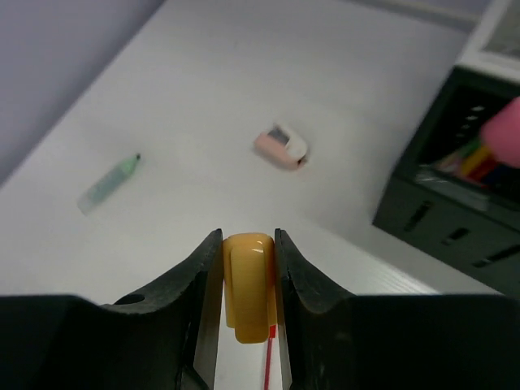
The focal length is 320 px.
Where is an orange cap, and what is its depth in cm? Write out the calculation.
Location: (249, 284)
Edges: (247, 233), (252, 343)
Size in the image = √((252 − 247)² + (343 − 233)²) = 110 px
Physical size ≈ 4.6 cm
Depth = focal length × physical size / size in the image = 320 × 4.6 / 110 = 13.4 cm
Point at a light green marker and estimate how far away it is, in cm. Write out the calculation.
Location: (110, 184)
Edges: (79, 209), (140, 155)
Size in the image = √((140 − 79)² + (209 − 155)²) = 81 px
Physical size ≈ 10.3 cm
Depth = focal length × physical size / size in the image = 320 × 10.3 / 81 = 40.7 cm
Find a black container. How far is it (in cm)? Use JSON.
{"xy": [448, 195], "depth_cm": 20.9}
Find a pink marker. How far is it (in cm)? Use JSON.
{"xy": [503, 131], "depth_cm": 20.7}
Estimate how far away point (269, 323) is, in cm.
13.4
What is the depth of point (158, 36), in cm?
50.5
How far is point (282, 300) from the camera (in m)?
0.087
